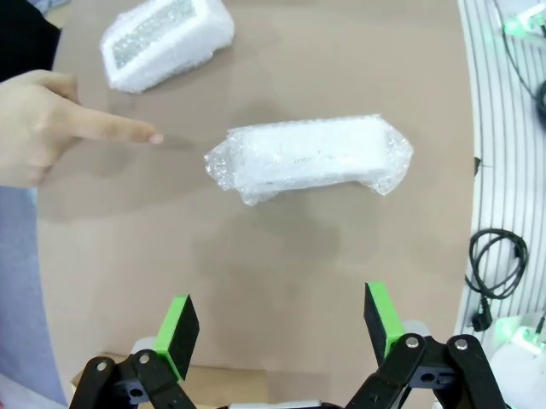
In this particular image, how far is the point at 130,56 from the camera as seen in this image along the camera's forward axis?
284 mm

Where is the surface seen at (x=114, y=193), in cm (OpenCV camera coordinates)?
(-20.0, -2.0, 35.1)

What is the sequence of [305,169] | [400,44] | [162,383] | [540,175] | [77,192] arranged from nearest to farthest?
[162,383], [305,169], [400,44], [77,192], [540,175]

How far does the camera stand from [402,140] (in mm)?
256

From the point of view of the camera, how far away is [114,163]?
1.143 feet

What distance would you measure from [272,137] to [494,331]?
56.6 cm

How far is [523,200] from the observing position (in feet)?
1.52

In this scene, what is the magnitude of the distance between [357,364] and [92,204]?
398 millimetres

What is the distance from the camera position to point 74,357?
0.37 m

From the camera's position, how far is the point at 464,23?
1.463 feet

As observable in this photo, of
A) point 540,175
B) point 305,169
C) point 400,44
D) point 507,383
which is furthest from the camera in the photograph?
point 540,175

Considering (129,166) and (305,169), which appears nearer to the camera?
(305,169)

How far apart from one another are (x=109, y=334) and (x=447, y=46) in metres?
0.60

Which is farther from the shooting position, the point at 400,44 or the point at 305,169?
the point at 400,44

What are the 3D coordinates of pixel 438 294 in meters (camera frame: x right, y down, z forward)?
(0.205, 0.107, 0.346)

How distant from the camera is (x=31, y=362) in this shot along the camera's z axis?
4.404 ft

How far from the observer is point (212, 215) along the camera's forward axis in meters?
0.35

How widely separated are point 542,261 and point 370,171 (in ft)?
1.73

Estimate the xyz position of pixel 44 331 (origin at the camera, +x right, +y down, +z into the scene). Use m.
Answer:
(-1.321, 0.701, 1.323)

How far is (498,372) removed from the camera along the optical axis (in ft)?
1.44

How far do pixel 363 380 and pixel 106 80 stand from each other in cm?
52.2

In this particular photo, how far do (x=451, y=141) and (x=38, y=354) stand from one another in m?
2.16

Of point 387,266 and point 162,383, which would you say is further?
point 387,266
